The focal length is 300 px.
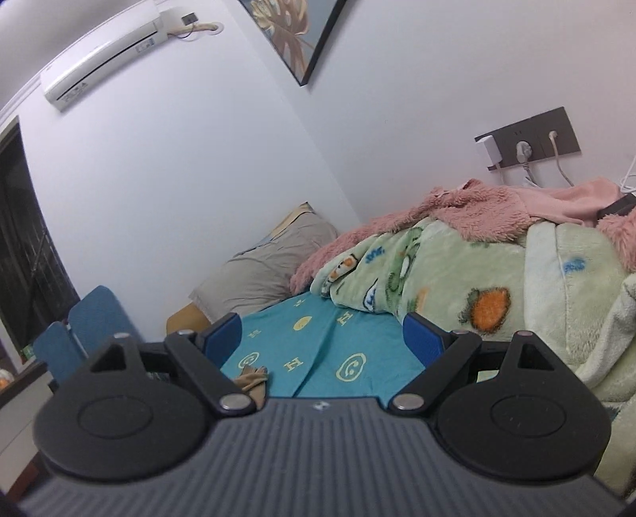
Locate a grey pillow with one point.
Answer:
(270,271)

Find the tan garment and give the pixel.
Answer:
[251,378]

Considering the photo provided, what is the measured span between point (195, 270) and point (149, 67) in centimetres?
119.2

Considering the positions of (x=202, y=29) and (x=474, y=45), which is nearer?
(x=474, y=45)

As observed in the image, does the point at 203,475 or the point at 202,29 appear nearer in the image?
the point at 203,475

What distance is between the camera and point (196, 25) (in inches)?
49.48

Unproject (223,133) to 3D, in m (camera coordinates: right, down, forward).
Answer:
(-0.510, -0.577, 1.354)

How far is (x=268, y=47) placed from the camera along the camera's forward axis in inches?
47.24

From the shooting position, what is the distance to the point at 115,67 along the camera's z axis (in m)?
1.137

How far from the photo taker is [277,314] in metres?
1.064

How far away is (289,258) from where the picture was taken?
1.228 m

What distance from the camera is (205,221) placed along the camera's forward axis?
134.8 cm

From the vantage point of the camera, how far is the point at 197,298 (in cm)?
120.4

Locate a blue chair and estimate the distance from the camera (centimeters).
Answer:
(84, 330), 114.3 centimeters

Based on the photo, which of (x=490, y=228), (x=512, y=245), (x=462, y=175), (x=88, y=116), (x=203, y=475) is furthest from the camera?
(x=88, y=116)

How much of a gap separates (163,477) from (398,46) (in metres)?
0.815

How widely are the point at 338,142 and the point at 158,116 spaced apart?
0.958 m

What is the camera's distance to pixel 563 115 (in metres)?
0.349

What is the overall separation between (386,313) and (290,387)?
10.59 inches

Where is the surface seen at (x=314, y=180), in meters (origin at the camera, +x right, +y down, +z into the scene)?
(-0.052, -0.336, 1.469)
